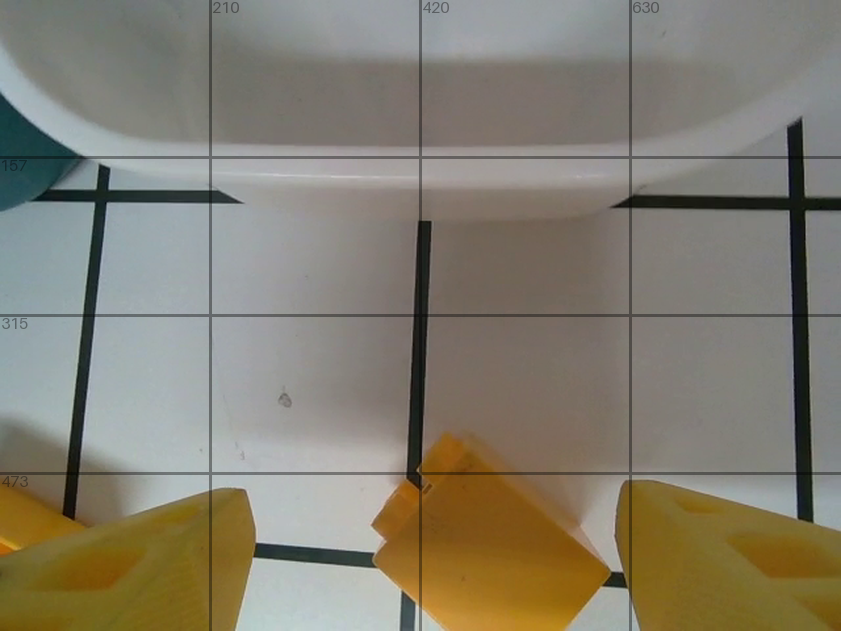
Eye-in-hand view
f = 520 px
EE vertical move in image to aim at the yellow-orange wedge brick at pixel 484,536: down
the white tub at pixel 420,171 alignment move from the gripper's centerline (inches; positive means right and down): [+0, -2]
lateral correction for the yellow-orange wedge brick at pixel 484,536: right
